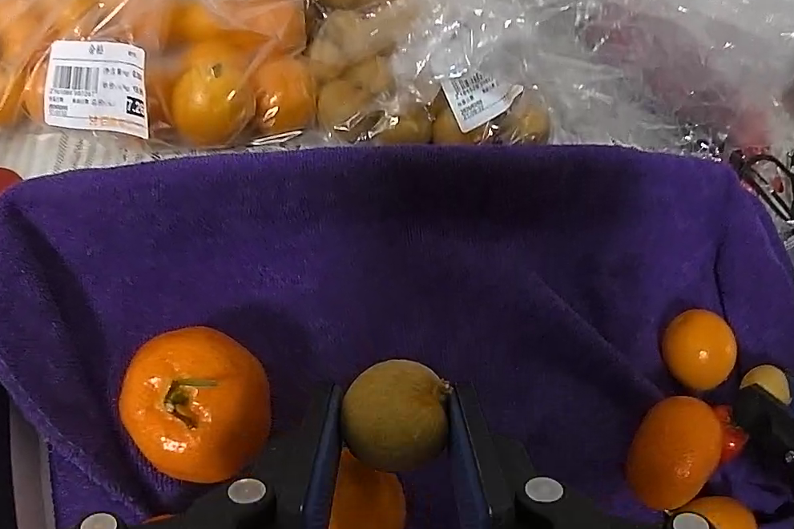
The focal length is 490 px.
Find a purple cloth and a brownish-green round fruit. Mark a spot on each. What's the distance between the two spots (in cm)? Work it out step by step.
Purple cloth: pixel (531, 274), depth ≈ 18.3 cm
Brownish-green round fruit: pixel (393, 418), depth ≈ 10.8 cm
Gap in the image plane ≈ 6.2 cm
Depth gap = 18.3 - 10.8 = 7.5 cm
Total distance = √(gap in the image plane² + depth gap²) = √(6.2² + 7.5²) = 9.7 cm
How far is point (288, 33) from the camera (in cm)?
18.6
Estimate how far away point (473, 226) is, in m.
0.182
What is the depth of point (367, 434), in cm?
10.9
